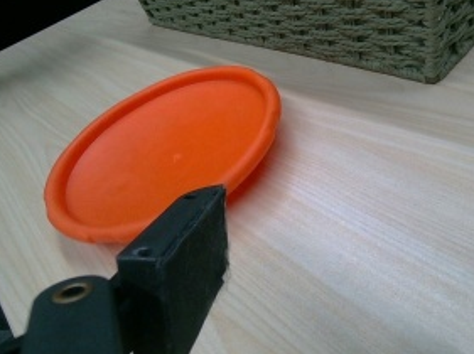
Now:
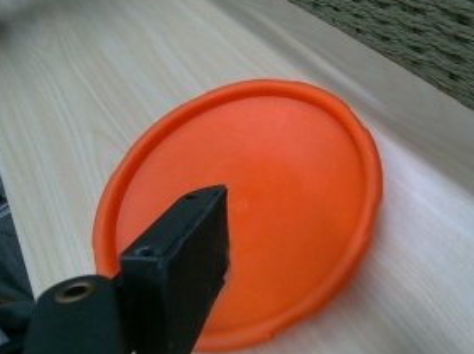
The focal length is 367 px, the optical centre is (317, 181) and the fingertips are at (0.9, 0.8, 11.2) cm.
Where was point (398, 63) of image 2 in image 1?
[296, 52]
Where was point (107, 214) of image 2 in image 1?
[55, 190]
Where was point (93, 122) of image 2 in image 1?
[45, 141]
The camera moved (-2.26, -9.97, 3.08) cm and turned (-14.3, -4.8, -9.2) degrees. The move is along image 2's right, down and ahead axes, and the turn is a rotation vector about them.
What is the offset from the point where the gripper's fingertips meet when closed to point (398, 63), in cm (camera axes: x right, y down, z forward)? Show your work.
In image 1: (296, 52)
Lens distortion: small
Corrected for the turn = (296, 52) rotated by (14.3, 4.8, 9.2) degrees = (358, -63)
Shift in y = -63 − 63 = -126 px
Pixels from centre = -63 − 181 = -244 px
Depth = (focal length × move down − pixels from centre × move ahead) / shift = (367 × (-9.97) − (-244) × 3.08) / (-126) = (-3658.99 − (-751.52)) / (-126) = -2907.47 / (-126) = 23.1 cm
Right of the camera = (x − centre x) × depth / focal length = (398 − 317) × 23.1 / 367 = 5.1 cm
Down from the camera = (y − centre y) × depth / focal length = (63 − 181) × 23.1 / 367 = -7.4 cm
From the fingertips = (right, down, depth) − fingertips = (5.1, -7.4, 23.1) − (0.9, 0.8, 11.2) = (4.2, -8.2, 11.9) cm
Is that point where the fingertips would close? no
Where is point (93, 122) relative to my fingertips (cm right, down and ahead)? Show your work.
In image 1: (45, 141)
Lens distortion: small
Corrected for the turn = (45, 141) rotated by (14.3, 4.8, 9.2) degrees = (89, 7)
Shift in y = 7 − 122 = -115 px
Pixels from centre = 7 − 181 = -174 px
Depth = (focal length × move down − pixels from centre × move ahead) / shift = (367 × (-9.97) − (-174) × 3.08) / (-115) = (-3658.99 − (-535.92)) / (-115) = -3123.07 / (-115) = 27.2 cm
Right of the camera ≈ -16.8 cm
Down from the camera ≈ -4.4 cm
From the fingertips = (right, down, depth) − fingertips = (-16.8, -4.4, 27.2) − (0.9, 0.8, 11.2) = (-17.7, -5.2, 16.0) cm
Is that point where the fingertips would close? no
